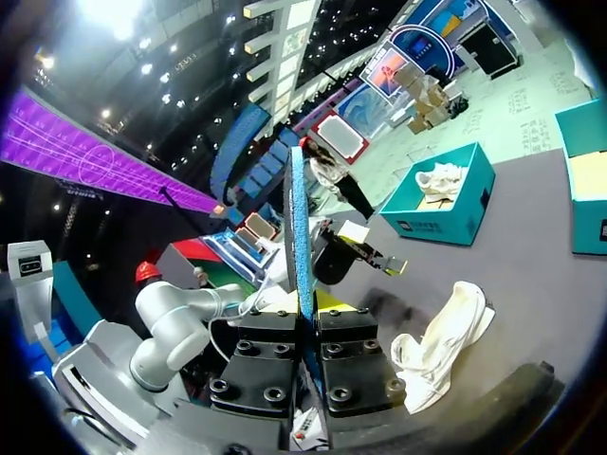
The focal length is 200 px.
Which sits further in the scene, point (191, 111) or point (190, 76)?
point (191, 111)

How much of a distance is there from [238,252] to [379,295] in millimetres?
7388

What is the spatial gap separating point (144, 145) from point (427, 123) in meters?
7.820

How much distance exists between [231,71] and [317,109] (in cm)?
406.2

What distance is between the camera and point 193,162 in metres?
7.310

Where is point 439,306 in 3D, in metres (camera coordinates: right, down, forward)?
(0.322, 0.217, 0.380)

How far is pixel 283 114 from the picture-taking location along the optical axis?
7.871 meters

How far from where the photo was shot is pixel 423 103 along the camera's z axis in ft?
10.364

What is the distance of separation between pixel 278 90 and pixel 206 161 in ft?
14.200

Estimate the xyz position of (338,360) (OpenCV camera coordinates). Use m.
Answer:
(0.012, 0.056, 0.064)

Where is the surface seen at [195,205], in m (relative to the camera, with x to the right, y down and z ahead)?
(-4.788, -0.553, 7.648)

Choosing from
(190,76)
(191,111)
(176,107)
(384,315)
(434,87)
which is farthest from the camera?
(191,111)

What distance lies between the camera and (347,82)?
301.34 inches

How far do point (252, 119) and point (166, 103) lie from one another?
144.88 inches

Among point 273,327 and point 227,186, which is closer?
point 273,327

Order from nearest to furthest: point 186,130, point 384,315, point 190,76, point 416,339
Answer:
1. point 416,339
2. point 384,315
3. point 190,76
4. point 186,130

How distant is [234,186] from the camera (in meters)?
7.894

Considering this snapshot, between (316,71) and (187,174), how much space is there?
7202mm

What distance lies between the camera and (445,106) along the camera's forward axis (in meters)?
2.783

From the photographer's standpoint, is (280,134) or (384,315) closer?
(384,315)

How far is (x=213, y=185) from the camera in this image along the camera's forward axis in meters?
7.659

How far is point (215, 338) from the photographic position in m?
0.376

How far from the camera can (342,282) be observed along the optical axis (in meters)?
0.891
